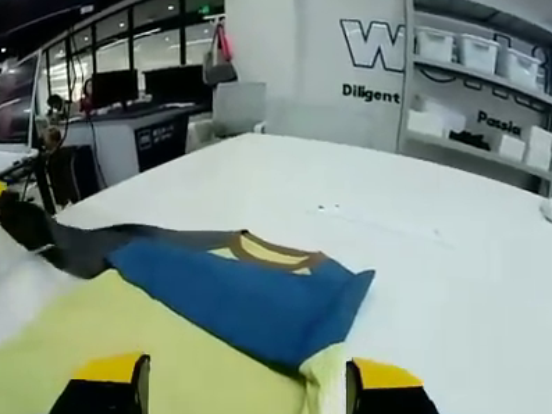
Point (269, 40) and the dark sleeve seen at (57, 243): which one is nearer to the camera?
the dark sleeve seen at (57, 243)

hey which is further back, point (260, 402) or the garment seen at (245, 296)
The garment seen at (245, 296) is the more distant one.

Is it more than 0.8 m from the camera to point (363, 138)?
yes

